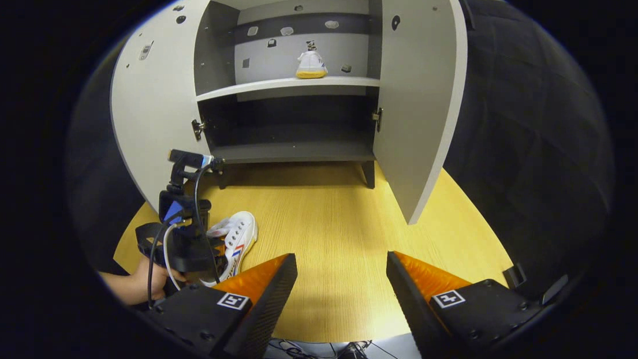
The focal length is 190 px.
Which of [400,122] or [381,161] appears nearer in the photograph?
[400,122]

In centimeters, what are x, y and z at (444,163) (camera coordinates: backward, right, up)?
(-92.8, 75.8, 10.7)

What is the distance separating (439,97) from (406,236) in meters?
0.36

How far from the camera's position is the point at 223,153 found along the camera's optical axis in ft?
1.60

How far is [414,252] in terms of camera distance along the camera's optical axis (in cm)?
34.3

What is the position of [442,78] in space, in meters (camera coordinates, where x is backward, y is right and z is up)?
(-0.136, 0.129, 0.125)

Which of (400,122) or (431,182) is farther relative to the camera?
(400,122)

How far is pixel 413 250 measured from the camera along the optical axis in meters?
0.35

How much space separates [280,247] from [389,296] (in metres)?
0.26

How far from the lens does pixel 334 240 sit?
1.295ft

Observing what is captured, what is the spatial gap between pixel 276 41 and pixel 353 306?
0.88m

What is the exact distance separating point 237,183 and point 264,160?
18.9 cm

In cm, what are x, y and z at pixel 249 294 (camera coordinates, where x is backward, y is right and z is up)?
(-8.2, -4.3, -7.6)

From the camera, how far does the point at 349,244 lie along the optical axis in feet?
1.26

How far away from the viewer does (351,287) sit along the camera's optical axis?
0.966 ft

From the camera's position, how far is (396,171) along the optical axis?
30.3 cm

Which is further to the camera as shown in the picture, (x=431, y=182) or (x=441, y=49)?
(x=431, y=182)

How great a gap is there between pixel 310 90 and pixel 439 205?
638 mm

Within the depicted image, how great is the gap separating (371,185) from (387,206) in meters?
0.09

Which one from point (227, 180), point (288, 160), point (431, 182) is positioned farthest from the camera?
point (227, 180)

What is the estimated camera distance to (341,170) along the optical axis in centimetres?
62.8

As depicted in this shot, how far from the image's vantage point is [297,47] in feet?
1.60

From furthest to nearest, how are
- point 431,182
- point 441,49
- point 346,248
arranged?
point 346,248, point 431,182, point 441,49
